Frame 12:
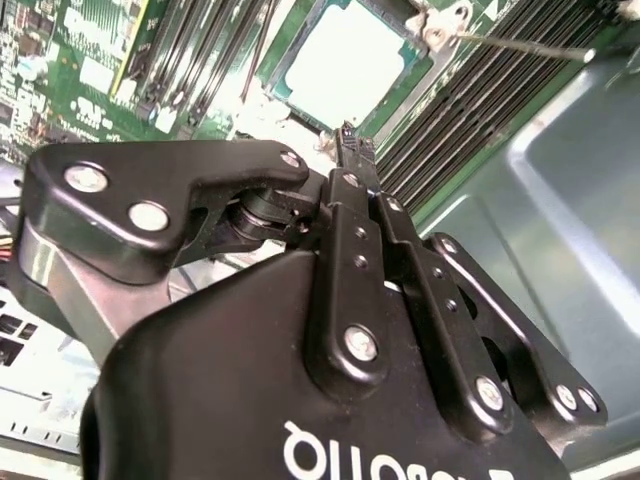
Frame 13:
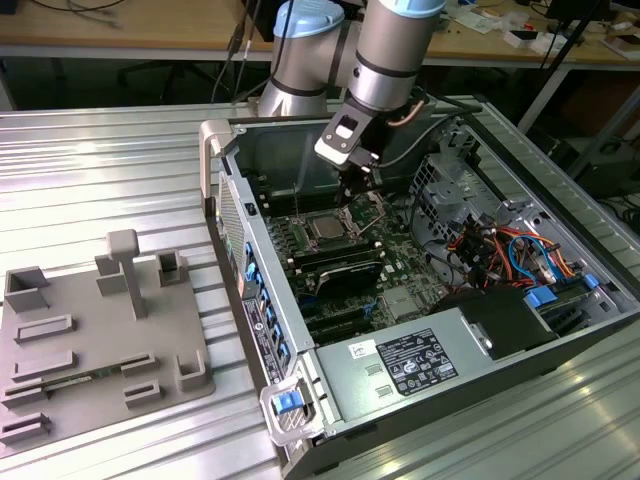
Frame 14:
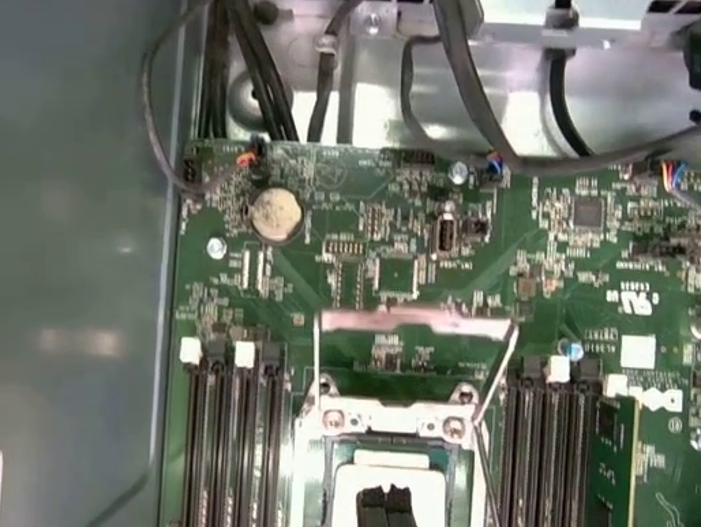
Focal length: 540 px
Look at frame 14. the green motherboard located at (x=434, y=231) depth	0.22m
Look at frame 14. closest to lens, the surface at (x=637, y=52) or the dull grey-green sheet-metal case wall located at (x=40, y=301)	the dull grey-green sheet-metal case wall located at (x=40, y=301)
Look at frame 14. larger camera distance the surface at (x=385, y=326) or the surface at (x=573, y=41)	the surface at (x=385, y=326)
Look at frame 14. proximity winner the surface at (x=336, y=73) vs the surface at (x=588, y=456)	the surface at (x=588, y=456)
